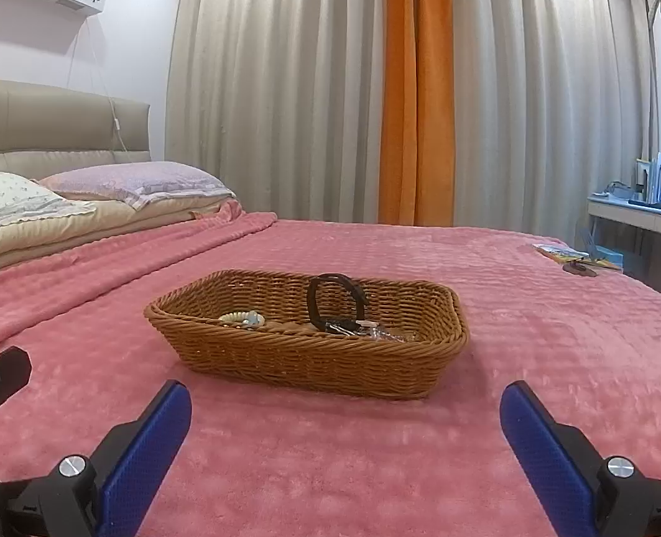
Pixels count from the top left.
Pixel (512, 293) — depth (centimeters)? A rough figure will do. About 60cm
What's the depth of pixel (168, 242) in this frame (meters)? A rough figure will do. About 0.96m
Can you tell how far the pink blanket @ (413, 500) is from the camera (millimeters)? About 189mm
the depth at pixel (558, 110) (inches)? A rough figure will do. About 72in
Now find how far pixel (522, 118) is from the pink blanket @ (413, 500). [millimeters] About 2219mm
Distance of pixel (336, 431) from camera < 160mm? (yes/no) No
